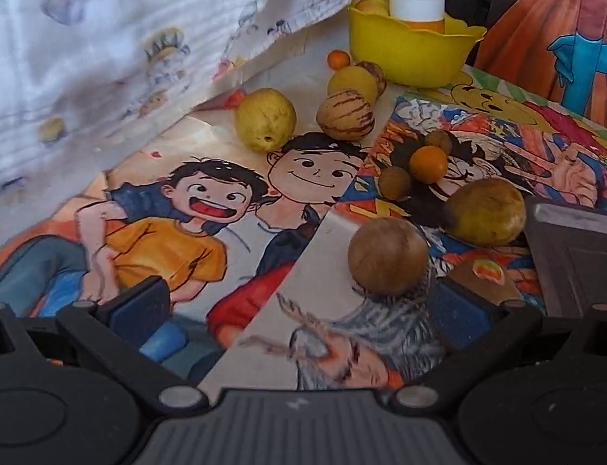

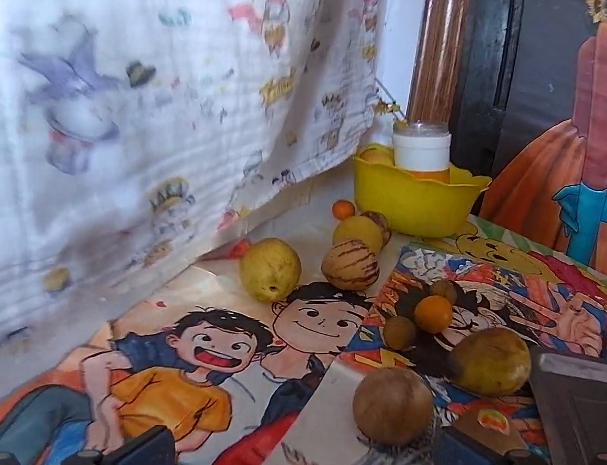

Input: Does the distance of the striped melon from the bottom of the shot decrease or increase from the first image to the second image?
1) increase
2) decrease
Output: 2) decrease
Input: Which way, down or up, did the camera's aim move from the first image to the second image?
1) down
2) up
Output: 2) up
